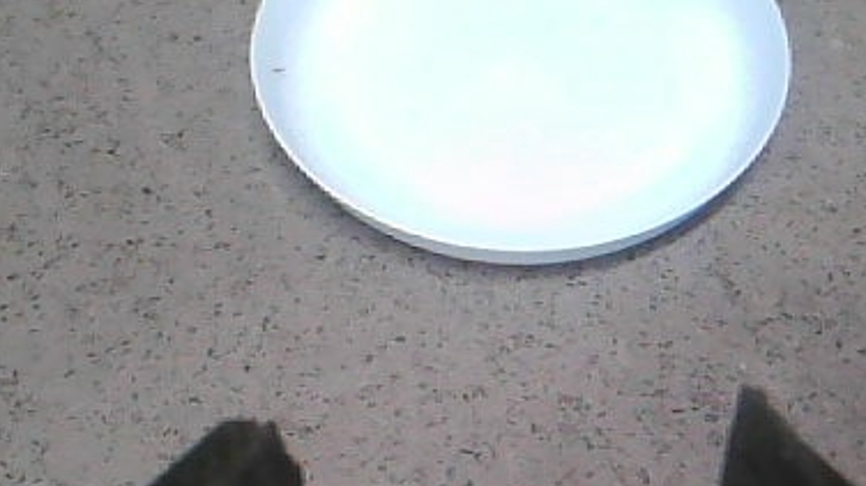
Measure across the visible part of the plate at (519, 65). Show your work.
Physical span: about 18.2 cm
Edges: (252, 67), (788, 67)
Span in pixels = 788 - 252 = 536 px
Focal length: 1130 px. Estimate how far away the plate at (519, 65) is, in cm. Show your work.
Depth = focal length * physical span / span in pixels = 1130 * 18.2 / 536 = 38.4 cm
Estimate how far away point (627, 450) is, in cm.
31.8
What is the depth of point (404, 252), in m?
0.358
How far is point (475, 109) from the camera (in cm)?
39.0
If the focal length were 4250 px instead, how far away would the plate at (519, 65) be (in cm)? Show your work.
Depth = focal length * physical span / span in pixels = 4250 * 18.2 / 536 = 144.3 cm
